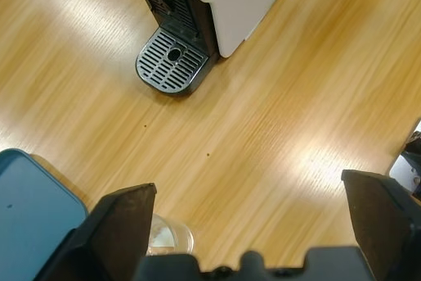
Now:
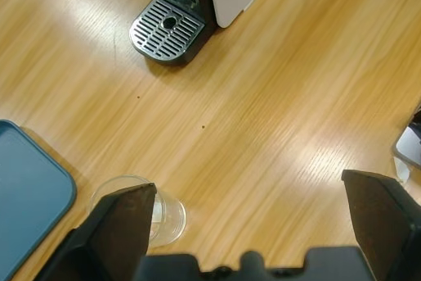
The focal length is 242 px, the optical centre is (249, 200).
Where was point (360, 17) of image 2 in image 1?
[356, 46]
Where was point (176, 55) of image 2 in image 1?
[181, 87]
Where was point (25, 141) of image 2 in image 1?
[37, 168]
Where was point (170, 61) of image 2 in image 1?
[175, 93]
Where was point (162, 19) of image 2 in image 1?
[167, 51]
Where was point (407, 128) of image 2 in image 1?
[400, 156]
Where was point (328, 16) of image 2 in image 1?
[326, 45]
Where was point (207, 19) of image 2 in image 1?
[210, 51]
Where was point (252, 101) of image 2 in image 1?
[254, 130]
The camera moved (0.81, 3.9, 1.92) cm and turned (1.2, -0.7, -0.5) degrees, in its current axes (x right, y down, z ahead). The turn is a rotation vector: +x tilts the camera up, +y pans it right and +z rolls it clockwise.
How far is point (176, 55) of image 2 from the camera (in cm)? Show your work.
Same point in image 1: (181, 87)
Lens distortion: small
With the camera's turn undone = (181, 87) rotated by (-1.2, 0.7, 0.5) degrees = (186, 93)
Shift in y = 93 − 55 = 38 px
Pixels from centre = 93 − 200 = -107 px
Depth = (focal length × move down − pixels from centre × move ahead) / shift = (242 × 3.9 − (-107) × 1.92) / 38 = (943.8 − (-205.44)) / 38 = 1149.24 / 38 = 30.2 cm
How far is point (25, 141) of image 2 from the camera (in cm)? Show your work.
Same point in image 1: (37, 168)
Lens distortion: small
With the camera's turn undone = (37, 168) rotated by (-1.2, 0.7, 0.5) degrees = (43, 172)
Shift in y = 172 − 141 = 31 px
Pixels from centre = 172 − 200 = -28 px
Depth = (focal length × move down − pixels from centre × move ahead) / shift = (242 × 3.9 − (-28) × 1.92) / 31 = (943.8 − (-53.76)) / 31 = 997.56 / 31 = 32.2 cm
